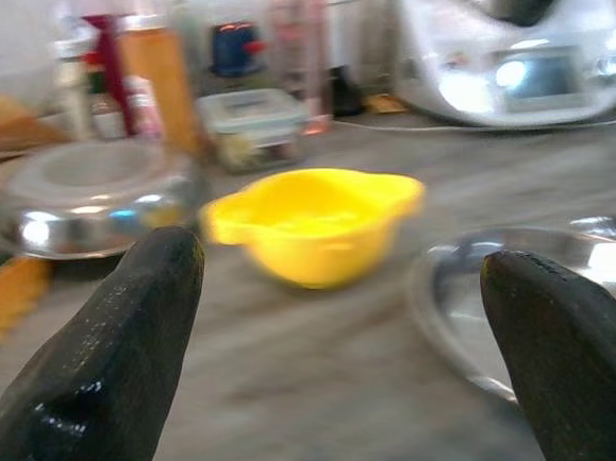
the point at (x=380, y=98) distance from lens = 69.8 cm.
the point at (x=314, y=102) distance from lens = 60.2 cm.
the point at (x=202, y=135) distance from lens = 48.0 cm.
